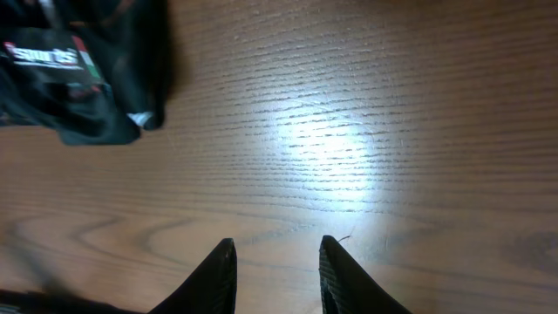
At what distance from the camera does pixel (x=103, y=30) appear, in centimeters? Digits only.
15.3

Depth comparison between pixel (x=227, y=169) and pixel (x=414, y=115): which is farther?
pixel (x=227, y=169)

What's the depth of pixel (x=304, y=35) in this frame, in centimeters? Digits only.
14.3

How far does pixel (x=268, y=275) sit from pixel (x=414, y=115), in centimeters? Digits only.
20.1

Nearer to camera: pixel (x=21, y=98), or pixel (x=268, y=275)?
pixel (x=21, y=98)

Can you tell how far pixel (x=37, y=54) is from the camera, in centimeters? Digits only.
16.2

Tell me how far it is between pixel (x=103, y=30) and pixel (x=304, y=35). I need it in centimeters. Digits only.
10.9

